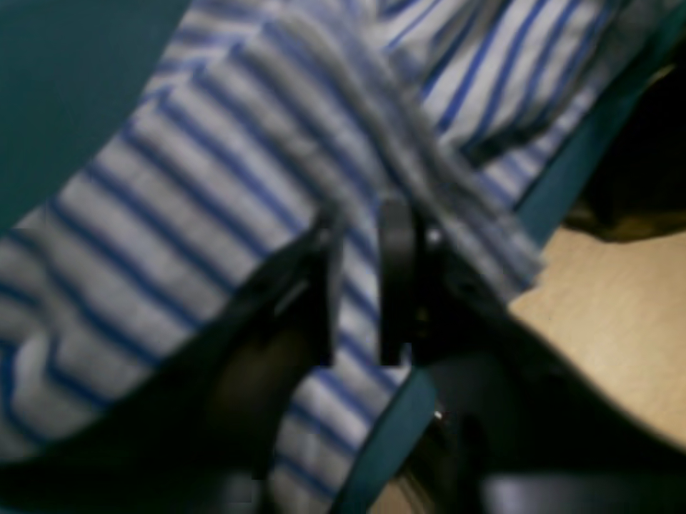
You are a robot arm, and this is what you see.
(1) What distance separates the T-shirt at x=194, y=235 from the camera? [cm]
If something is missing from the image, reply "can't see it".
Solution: 17.3
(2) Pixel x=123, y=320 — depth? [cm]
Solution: 16.5
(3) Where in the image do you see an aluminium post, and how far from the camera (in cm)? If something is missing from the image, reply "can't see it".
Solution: can't see it
